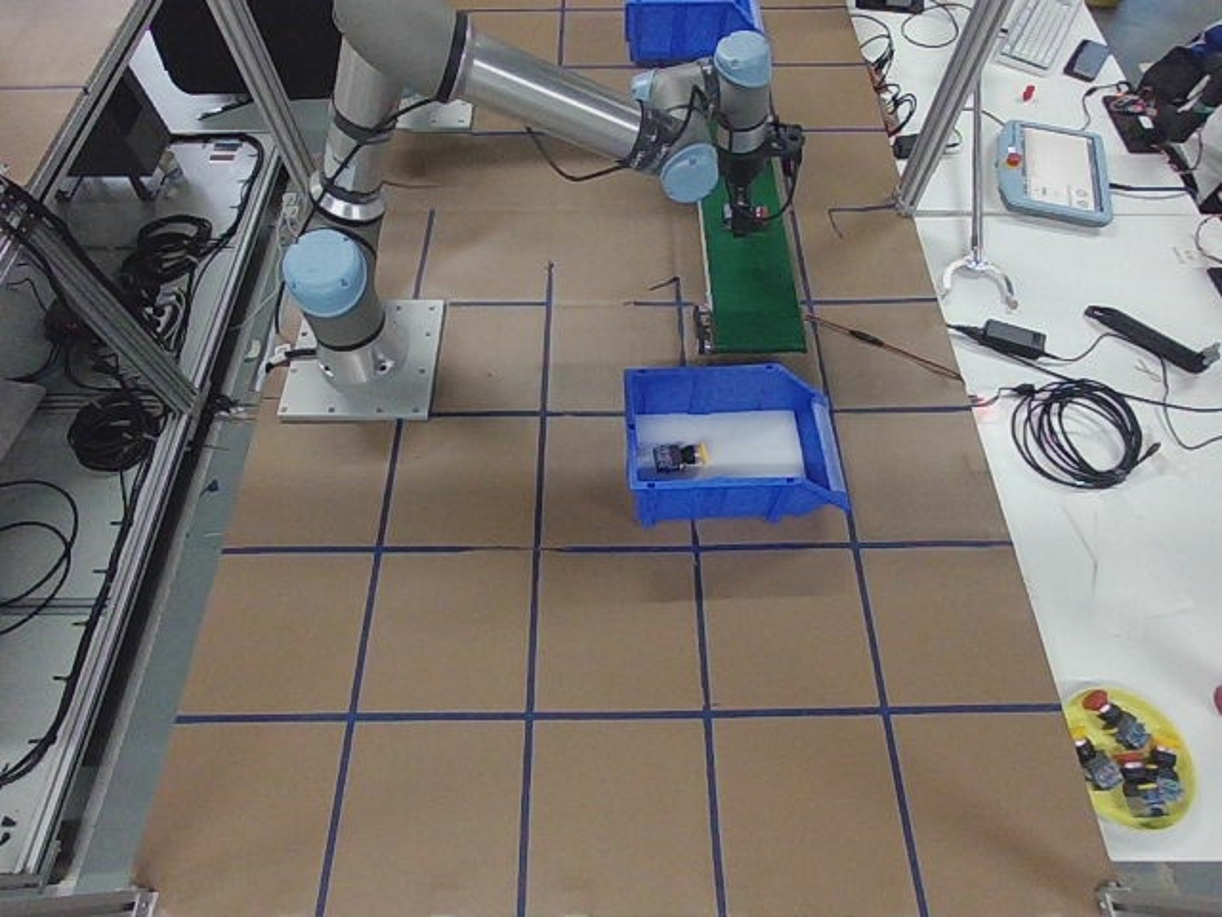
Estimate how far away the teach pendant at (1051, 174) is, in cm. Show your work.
Real size: about 24.0 cm
Edge pixels: (994, 167), (1108, 180)
Apparent size = sqrt((1108 - 994)^2 + (180 - 167)^2) = 115 px
Focal length: about 700 px
Distance = focal length * real size / apparent size = 700 * 24.0 / 115 = 146.1 cm
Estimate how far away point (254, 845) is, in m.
0.871
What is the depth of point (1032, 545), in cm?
113.4
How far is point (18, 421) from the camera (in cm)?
191.7
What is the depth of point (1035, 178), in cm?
152.5
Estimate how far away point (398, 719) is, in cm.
94.2
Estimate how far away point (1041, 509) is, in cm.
116.9
